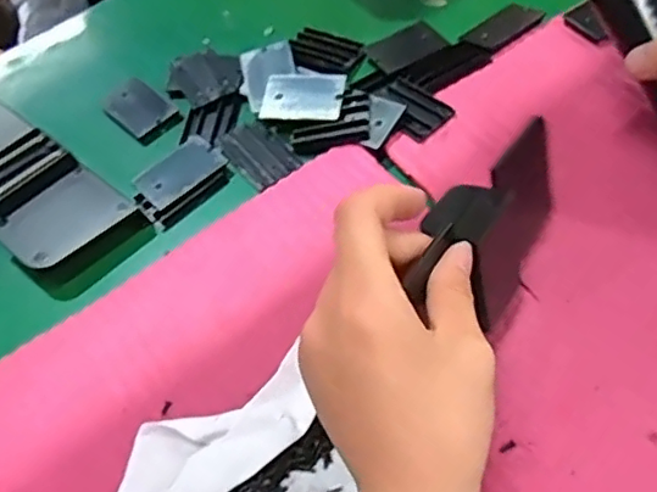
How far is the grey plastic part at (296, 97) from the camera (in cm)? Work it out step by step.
Opposite edges: (262, 96), (343, 96)
Real size ≈ 5.5 cm
Size in the image = 343 - 262 = 81 px
Focal length ≈ 680 px
Distance = focal length · real size / size in the image = 680 · 5.5 / 81 = 46.2 cm
